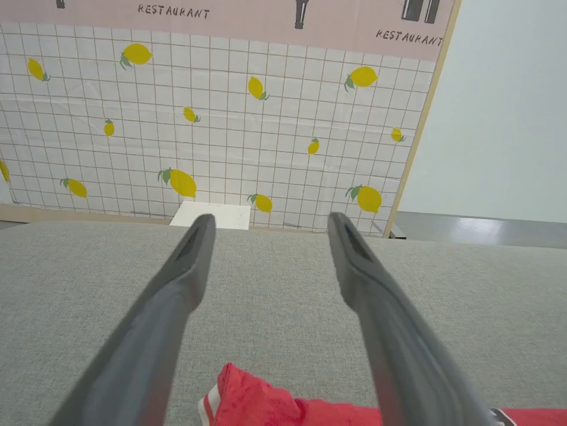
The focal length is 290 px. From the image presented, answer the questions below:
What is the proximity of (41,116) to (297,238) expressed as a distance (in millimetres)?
854

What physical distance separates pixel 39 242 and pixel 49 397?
9.35 inches

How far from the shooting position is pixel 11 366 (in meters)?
0.20

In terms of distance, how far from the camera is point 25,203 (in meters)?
0.90

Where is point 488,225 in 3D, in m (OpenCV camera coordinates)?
(0.860, 0.052, 1.257)

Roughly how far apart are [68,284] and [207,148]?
2.027ft

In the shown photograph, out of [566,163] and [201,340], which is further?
[566,163]

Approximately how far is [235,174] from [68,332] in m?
0.69

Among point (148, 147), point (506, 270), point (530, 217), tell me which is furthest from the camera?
point (530, 217)

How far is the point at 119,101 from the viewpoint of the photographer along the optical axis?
2.468ft

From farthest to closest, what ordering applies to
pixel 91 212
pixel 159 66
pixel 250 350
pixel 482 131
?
pixel 482 131 → pixel 91 212 → pixel 159 66 → pixel 250 350

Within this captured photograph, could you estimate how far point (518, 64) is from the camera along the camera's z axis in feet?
3.10

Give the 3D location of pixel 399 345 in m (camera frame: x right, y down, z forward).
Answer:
(0.025, 0.028, 0.064)

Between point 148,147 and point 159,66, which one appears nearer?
point 159,66

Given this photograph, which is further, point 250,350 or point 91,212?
point 91,212

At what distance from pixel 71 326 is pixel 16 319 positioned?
0.171 ft

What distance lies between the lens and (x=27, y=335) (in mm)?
222

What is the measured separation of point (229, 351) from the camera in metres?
0.24

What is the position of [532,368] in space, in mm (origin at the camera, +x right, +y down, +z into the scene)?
(216, 135, 259)

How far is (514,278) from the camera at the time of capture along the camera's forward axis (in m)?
0.39

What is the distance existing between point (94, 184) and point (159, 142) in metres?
0.28

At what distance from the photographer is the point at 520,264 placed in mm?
427

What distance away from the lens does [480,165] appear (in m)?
1.11
